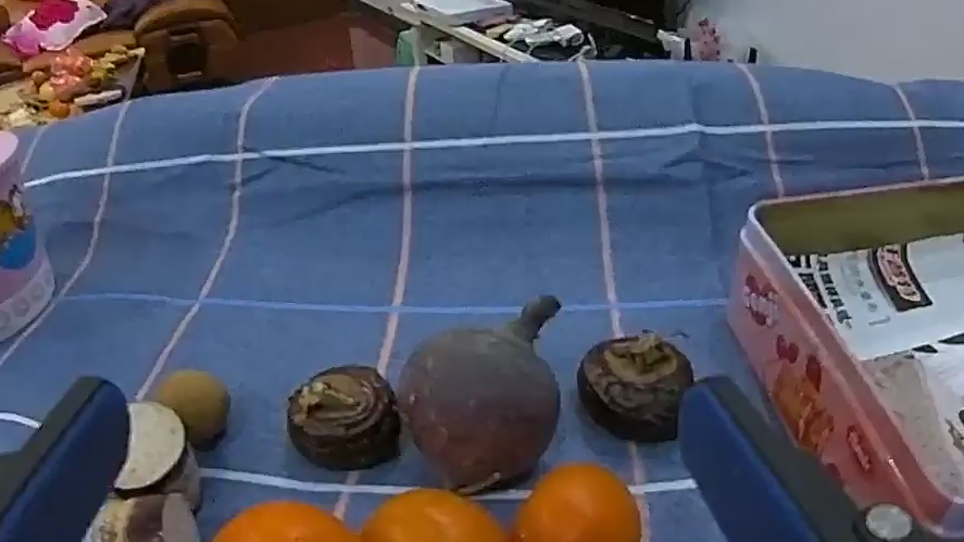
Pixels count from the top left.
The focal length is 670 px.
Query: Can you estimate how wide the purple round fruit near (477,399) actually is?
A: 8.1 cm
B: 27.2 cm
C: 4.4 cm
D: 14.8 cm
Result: C: 4.4 cm
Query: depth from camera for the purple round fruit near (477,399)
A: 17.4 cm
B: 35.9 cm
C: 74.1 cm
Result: A: 17.4 cm
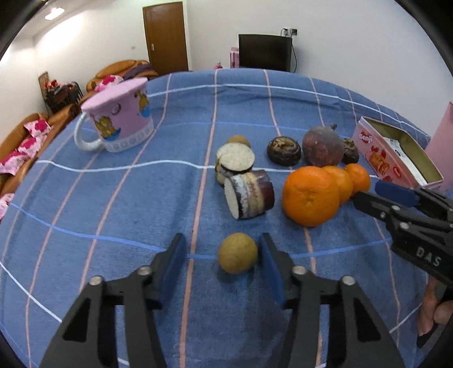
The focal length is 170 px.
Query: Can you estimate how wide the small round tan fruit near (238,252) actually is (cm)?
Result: 2.5 cm
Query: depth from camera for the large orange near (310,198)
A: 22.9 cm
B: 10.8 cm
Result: B: 10.8 cm
